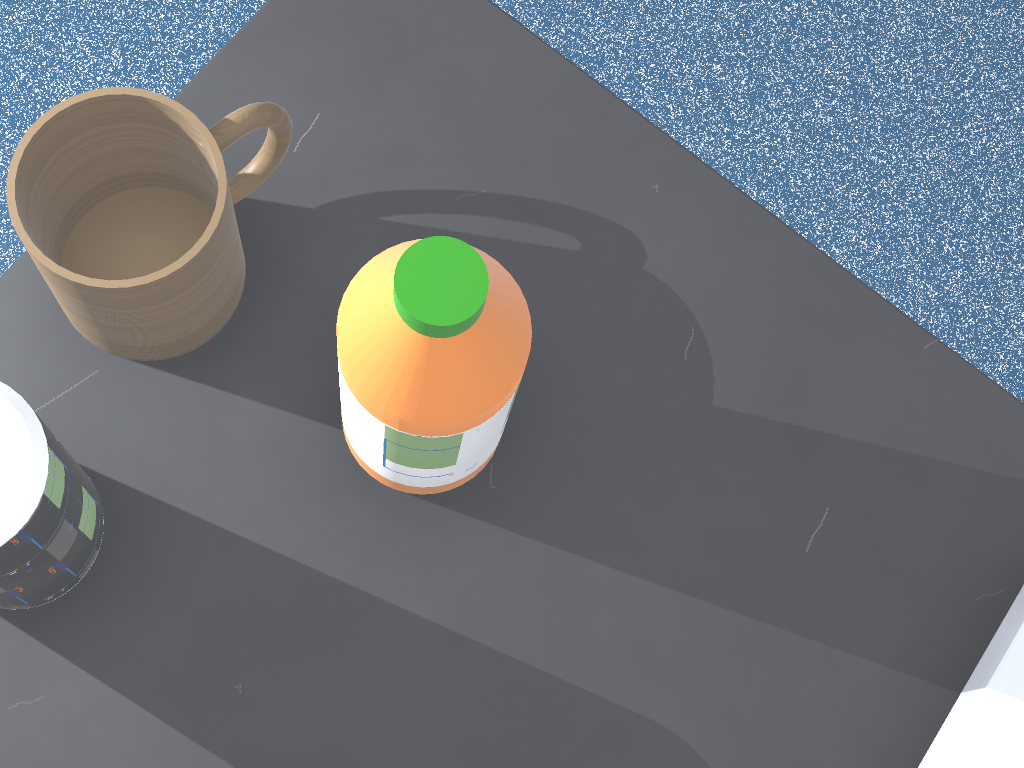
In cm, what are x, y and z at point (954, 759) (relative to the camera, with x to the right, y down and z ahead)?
(17.3, 14.7, 61.2)

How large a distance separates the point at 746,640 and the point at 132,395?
0.273m

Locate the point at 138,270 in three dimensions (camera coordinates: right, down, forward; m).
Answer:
(-0.157, -0.048, 0.660)

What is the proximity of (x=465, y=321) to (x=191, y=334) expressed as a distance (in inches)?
7.36

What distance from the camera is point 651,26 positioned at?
1463 millimetres

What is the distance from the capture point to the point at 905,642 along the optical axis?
0.651 meters

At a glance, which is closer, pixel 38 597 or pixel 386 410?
pixel 386 410

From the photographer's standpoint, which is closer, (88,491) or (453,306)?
(453,306)

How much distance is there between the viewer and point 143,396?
2.133ft

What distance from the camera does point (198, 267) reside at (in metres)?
0.582

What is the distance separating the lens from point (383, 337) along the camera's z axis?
1.700 ft

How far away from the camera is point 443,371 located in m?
0.518

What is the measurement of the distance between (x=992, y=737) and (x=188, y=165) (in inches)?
15.48

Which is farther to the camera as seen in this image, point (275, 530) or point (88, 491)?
point (275, 530)

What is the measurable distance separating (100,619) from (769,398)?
29.3 cm

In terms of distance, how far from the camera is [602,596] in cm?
64.5

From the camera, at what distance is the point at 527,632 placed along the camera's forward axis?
638 millimetres
